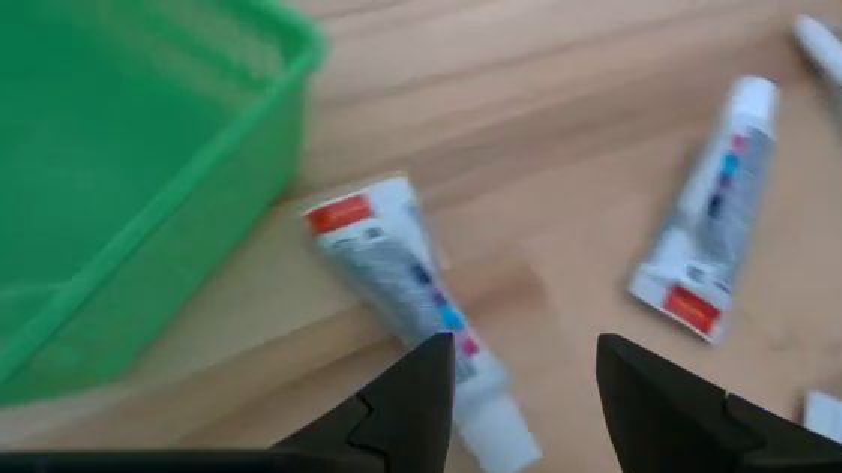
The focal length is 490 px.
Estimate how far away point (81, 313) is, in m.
0.088
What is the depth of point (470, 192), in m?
0.170
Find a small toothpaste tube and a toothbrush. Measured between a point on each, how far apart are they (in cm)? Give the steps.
Small toothpaste tube: at (685, 280), depth: about 16.6 cm
Toothbrush: at (829, 51), depth: about 21.2 cm
Offset in the image plane: about 13.0 cm
Depth offset = 21.2 - 16.6 = 4.6 cm
Straight-line distance = sqrt(offset in the image plane^2 + depth offset^2) = sqrt(13.0^2 + 4.6^2) = 13.8 cm
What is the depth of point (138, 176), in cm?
15.2
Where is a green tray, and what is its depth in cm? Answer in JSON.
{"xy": [152, 87], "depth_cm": 16.1}
